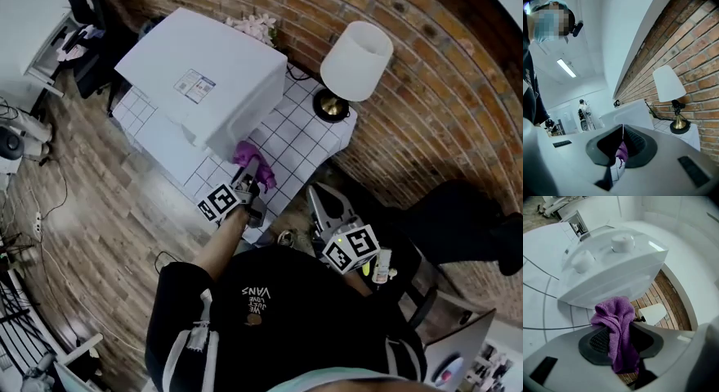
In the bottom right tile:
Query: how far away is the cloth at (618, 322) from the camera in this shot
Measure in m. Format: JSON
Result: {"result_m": 0.083}
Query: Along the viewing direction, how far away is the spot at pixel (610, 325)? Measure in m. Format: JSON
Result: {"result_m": 0.078}
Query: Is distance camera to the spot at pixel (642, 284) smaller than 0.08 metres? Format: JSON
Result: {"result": false}
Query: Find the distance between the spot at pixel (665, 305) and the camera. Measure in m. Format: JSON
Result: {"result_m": 0.485}
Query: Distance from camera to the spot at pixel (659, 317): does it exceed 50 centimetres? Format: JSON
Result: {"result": false}
